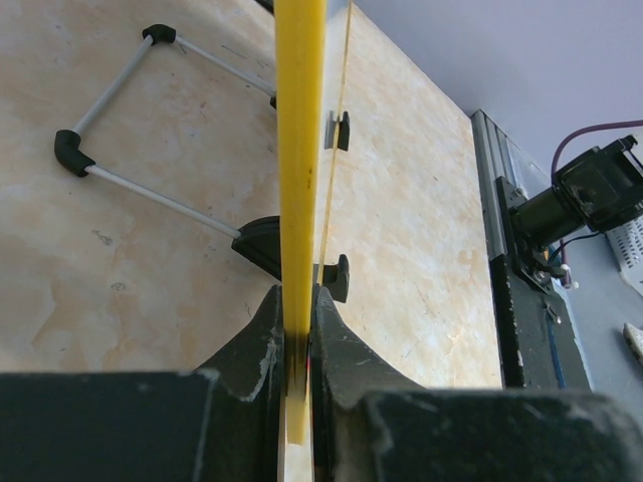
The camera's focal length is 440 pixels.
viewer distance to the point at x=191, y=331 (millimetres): 204
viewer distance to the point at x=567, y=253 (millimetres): 677
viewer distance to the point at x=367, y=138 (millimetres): 442
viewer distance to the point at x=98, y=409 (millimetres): 38
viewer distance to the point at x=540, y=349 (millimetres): 434
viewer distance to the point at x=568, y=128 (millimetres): 803
